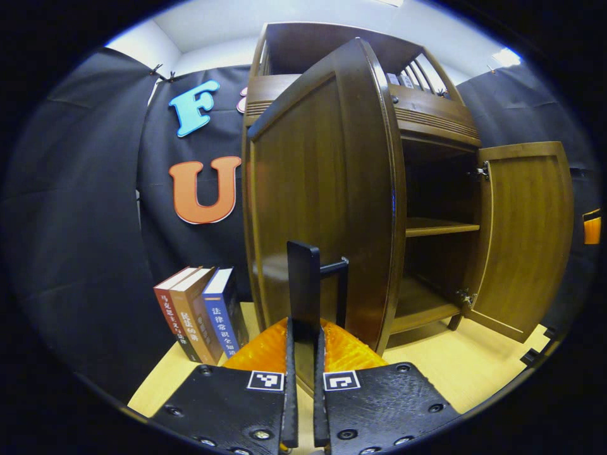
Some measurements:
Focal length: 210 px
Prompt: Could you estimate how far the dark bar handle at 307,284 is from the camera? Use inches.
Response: ~4.5 in

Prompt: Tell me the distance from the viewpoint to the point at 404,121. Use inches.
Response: ~11.7 in

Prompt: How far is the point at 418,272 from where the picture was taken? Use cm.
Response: ~64.2 cm

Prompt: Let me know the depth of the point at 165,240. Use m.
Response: ~0.704 m

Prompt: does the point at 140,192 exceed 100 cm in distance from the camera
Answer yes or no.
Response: no

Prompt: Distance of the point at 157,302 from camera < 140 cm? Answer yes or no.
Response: yes

